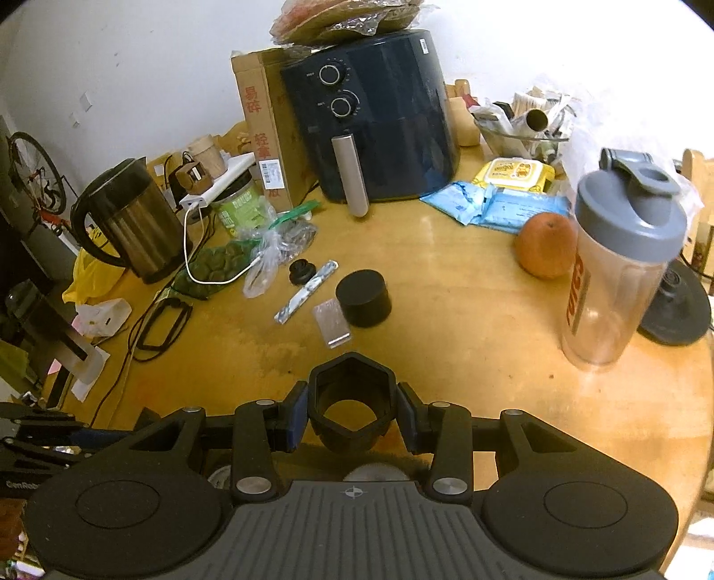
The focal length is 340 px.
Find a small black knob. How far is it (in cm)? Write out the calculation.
Location: (301, 271)
Endpoints: (290, 281), (309, 262)
Span in pixels = sqrt((309 - 290)^2 + (281 - 262)^2) = 27 px
True span: about 4.0 cm
Distance from the camera = focal length * true span / span in pixels = 340 * 4.0 / 27 = 50.4 cm
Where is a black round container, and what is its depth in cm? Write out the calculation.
Location: (363, 298)
Endpoints: (353, 271), (376, 325)
Span in pixels = sqrt((376 - 353)^2 + (325 - 271)^2) = 59 px
True span: about 6.9 cm
Distance from the camera = focal length * true span / span in pixels = 340 * 6.9 / 59 = 39.8 cm
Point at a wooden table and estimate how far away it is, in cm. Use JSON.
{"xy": [468, 348], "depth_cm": 33.1}
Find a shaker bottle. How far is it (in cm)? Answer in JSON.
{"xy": [625, 258], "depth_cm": 16.4}
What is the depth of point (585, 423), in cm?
23.6
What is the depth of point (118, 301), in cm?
57.0
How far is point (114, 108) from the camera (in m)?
0.96
